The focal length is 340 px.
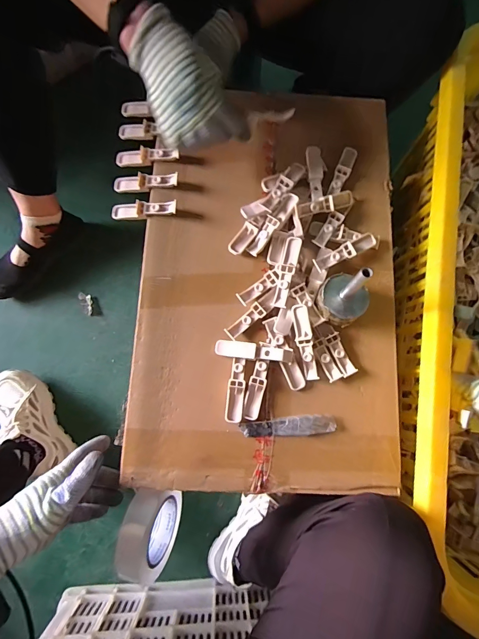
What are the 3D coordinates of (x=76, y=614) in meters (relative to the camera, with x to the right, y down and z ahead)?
(-0.299, 0.540, 0.625)

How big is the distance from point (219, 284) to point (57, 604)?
727 mm

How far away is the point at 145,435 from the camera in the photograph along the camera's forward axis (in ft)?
1.421

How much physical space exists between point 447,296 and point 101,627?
30.37 inches

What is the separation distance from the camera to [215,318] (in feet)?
1.511

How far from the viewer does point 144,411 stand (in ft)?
1.443

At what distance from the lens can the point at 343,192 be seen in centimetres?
49.5

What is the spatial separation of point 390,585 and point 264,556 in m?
0.308

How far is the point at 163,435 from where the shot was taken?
435 millimetres

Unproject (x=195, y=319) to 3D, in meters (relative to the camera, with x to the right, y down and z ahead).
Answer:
(-0.060, 0.000, 0.464)

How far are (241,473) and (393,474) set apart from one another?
191 mm

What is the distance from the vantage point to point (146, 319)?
464 millimetres

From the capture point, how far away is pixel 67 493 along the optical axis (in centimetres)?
35.3

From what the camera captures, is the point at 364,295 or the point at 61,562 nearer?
the point at 364,295

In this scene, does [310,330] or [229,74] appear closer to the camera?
[310,330]

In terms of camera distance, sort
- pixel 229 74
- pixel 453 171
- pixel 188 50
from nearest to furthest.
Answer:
pixel 188 50 < pixel 453 171 < pixel 229 74

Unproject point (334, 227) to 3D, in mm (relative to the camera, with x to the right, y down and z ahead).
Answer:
(136, -132, 489)

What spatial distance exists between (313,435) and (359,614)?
0.175 meters

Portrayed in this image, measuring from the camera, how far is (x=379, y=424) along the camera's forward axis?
17.26 inches

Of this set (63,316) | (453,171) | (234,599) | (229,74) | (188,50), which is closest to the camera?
(188,50)

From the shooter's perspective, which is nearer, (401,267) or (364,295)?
(364,295)

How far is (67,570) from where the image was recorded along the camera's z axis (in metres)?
0.697

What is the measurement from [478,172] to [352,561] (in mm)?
635
